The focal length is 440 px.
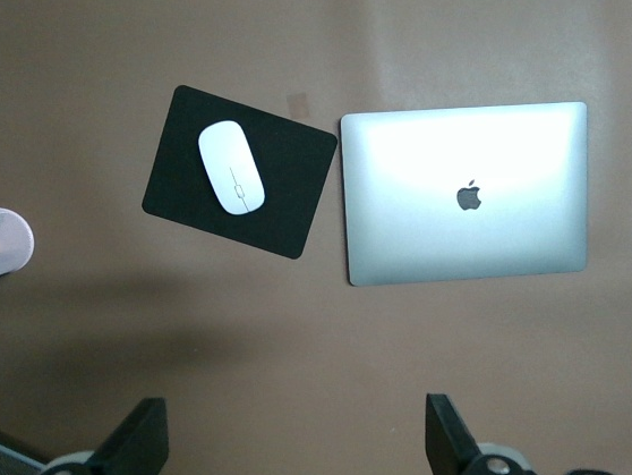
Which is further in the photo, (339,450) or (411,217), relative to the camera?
(339,450)

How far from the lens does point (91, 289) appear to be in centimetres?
56.1

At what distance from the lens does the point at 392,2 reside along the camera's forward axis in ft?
1.71

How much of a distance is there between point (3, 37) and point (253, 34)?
296 millimetres

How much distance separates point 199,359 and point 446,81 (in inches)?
18.43

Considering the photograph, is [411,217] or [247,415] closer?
[411,217]

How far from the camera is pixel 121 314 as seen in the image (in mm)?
564

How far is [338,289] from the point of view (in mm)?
558

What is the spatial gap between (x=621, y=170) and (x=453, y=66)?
0.25 meters

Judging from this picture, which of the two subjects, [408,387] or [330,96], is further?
[408,387]

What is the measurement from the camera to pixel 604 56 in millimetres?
525

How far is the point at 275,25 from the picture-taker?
1.722 ft

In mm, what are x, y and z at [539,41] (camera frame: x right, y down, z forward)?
(272, -238, 524)

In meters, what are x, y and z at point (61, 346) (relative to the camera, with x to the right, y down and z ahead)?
(-0.328, 0.140, 0.569)

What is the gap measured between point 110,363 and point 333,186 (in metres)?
0.37

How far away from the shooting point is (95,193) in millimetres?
548

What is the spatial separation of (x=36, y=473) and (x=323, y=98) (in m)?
0.58

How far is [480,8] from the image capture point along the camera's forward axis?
52.1cm

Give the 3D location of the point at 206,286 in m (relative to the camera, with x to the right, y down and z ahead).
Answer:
(-0.138, 0.062, 0.559)

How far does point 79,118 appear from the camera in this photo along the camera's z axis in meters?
0.54

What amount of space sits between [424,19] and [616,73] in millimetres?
247
